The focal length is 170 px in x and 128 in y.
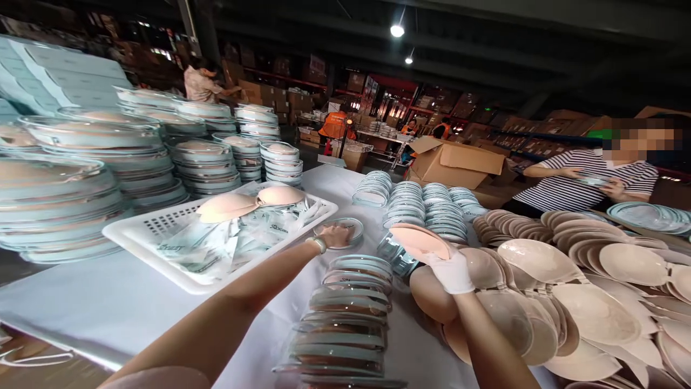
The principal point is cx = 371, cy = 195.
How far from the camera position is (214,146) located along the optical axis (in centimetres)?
56.8

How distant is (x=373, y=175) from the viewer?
0.986 meters

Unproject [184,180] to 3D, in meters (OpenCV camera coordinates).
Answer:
(-0.638, -0.069, 0.585)

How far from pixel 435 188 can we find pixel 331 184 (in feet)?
1.971

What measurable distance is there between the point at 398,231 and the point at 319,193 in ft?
1.930

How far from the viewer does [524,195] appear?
1267 millimetres

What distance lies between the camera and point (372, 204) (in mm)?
835

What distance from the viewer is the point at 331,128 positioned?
10.201ft

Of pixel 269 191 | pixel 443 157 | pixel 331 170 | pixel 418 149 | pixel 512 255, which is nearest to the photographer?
pixel 512 255

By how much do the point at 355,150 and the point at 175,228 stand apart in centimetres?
236.9

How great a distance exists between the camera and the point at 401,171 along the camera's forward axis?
389.1 cm

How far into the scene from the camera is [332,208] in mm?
584

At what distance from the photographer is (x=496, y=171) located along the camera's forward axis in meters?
1.772

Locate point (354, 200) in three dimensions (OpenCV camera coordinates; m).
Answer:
(-0.080, 0.026, 0.831)

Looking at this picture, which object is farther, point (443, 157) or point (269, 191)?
point (443, 157)

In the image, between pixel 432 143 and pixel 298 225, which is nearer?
pixel 298 225

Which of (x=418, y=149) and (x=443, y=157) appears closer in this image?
(x=443, y=157)

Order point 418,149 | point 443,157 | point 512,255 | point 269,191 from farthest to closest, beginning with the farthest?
point 418,149 → point 443,157 → point 269,191 → point 512,255

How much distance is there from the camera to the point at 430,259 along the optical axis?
333 millimetres

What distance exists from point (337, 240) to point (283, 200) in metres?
0.258

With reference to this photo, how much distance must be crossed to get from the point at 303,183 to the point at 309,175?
15.9cm

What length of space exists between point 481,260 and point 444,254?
21.6 centimetres

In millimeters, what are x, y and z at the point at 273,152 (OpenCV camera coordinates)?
(-376, -225, 662)
